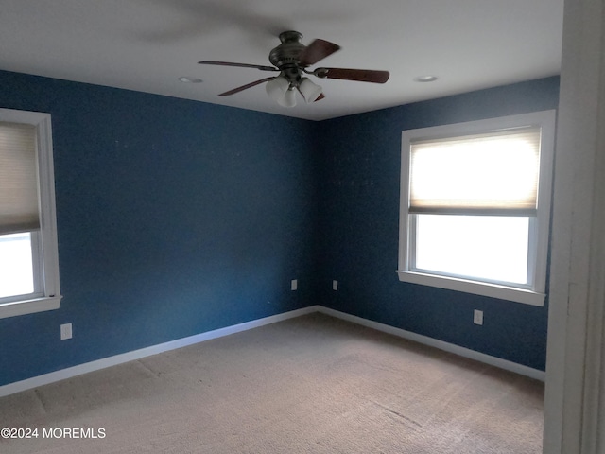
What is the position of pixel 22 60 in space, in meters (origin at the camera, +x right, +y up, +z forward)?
(-1.85, 1.10, 2.56)

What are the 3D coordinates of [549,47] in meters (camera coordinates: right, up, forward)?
(1.50, 1.08, 2.34)

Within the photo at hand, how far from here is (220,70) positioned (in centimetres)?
277

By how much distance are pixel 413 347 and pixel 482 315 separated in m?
0.73

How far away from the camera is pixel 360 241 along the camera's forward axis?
442 cm

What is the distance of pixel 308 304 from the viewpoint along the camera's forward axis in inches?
192

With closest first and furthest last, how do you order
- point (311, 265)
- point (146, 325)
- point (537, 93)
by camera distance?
point (537, 93), point (146, 325), point (311, 265)

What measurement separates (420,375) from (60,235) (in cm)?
312

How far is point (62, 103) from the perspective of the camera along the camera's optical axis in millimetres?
3014

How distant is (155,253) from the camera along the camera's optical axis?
11.7 feet

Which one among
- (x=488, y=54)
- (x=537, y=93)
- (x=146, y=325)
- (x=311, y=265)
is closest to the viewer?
(x=488, y=54)

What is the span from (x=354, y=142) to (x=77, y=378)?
11.4 feet

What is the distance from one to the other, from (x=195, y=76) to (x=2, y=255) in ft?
6.51

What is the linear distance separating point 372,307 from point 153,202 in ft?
8.39

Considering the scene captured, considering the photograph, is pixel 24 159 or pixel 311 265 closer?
pixel 24 159

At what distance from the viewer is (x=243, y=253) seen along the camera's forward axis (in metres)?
4.19

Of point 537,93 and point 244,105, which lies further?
point 244,105

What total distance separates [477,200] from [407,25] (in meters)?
1.88

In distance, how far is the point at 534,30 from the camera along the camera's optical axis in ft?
6.88

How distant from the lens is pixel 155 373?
3.23m

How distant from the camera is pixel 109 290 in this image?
131 inches

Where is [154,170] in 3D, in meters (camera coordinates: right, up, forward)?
(-1.34, 0.51, 3.51)
